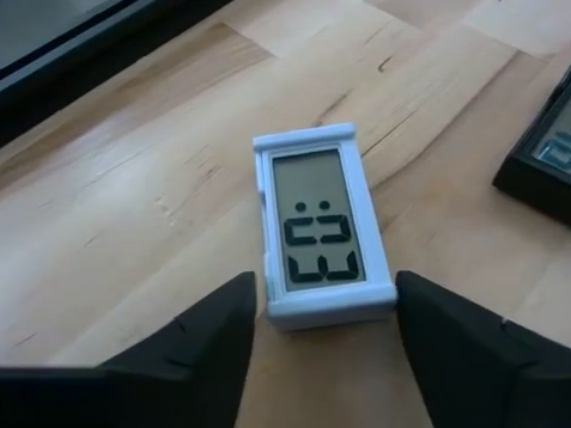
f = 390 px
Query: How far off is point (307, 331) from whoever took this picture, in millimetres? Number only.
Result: 112
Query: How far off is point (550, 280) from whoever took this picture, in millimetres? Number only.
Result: 111
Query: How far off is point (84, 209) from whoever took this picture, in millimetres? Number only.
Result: 144
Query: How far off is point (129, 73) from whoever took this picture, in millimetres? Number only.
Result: 181
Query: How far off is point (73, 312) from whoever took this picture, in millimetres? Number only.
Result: 124
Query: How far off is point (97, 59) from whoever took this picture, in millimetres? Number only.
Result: 176
